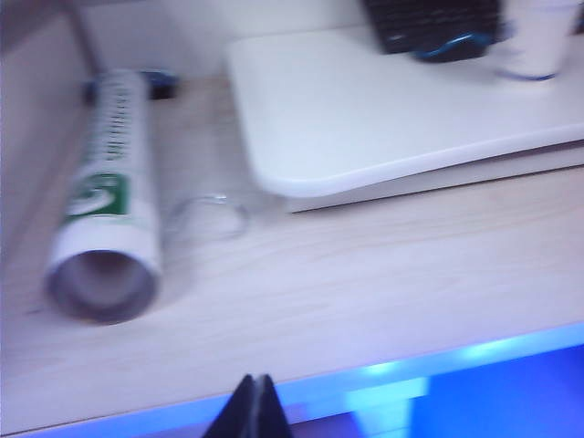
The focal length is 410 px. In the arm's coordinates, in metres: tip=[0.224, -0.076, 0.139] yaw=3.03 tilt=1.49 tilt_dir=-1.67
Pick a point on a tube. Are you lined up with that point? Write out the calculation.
Tube: at (105, 196)
Where the gripper would land if lowered straight down: below the image
Offset right in the image ≈ -0.140 m
Offset up in the image ≈ 0.204 m
Image right, in the arm's axes = (cos(yaw), sin(yaw)) = (cos(3.03), sin(3.03)) = (-0.994, 0.111)
Image up, in the arm's axes = (-sin(yaw), cos(yaw)) = (-0.111, -0.994)
Move = offset right * image right + offset up * image up = -0.140 * (-0.994, 0.111) + 0.204 * (-0.111, -0.994) = (0.117, -0.218) m
New position = tip + move = (0.224, -0.076) + (0.117, -0.218) = (0.341, -0.294) m
Distance to move = sqrt(0.117^2 + (-0.218)^2) = 0.247 m
Lined up (within 0.02 m)? 0.247 >= 0.02, so no
